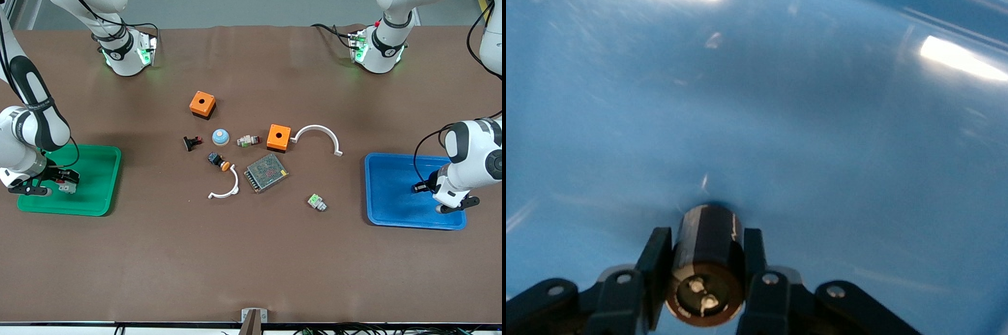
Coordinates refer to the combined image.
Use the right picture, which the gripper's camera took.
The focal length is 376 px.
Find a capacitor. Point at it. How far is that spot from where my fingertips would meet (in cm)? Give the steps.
Where the fingertips would meet: at (706, 264), depth ≈ 16.4 cm
Capacitor: at (707, 249), depth ≈ 13.8 cm
Ahead = object depth - fingertip depth = 13.8 - 16.4 = -2.6 cm
Right of the fingertips ≈ 0.2 cm
Down from the fingertips ≈ -1.5 cm
Distance = sqrt(ahead^2 + right^2 + down^2) = sqrt((-2.6)^2 + 0.2^2 + (-1.5)^2) = 3.0 cm
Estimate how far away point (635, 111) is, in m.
0.168
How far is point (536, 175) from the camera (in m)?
0.177
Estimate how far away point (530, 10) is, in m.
0.157
